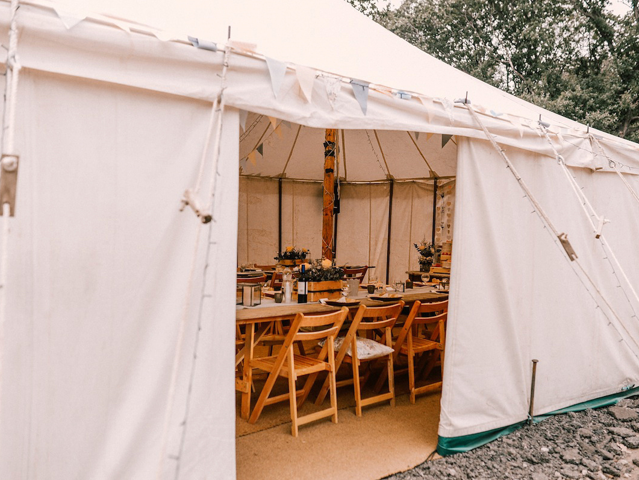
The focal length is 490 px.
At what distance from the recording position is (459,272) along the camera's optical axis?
3215 mm

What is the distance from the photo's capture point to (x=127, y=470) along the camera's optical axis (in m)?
2.16

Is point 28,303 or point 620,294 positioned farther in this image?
point 620,294

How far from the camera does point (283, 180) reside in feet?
30.3

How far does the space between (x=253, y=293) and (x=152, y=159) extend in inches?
69.1

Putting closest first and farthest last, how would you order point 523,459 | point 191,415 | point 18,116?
point 18,116, point 191,415, point 523,459

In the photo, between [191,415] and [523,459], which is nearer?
[191,415]

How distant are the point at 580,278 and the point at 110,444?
11.5ft

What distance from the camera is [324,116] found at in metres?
2.59

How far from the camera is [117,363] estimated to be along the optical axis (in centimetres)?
214

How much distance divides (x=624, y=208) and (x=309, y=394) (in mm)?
3279

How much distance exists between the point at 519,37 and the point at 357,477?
14.7 metres

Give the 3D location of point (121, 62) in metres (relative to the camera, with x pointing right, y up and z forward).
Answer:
(-0.83, 0.74, 2.06)

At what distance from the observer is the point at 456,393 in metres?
3.20

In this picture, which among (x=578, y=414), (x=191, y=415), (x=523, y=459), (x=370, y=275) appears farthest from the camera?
(x=370, y=275)

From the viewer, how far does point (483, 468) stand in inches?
119

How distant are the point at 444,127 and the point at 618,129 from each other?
464 inches

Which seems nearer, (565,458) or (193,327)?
(193,327)

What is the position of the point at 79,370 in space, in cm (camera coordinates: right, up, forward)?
(-100, -54, 205)

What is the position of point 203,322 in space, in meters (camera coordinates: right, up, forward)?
(-0.55, -0.39, 2.31)

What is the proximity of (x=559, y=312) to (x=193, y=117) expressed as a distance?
3.08 meters

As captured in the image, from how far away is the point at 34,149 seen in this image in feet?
6.37

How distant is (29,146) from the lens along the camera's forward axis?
6.34 ft
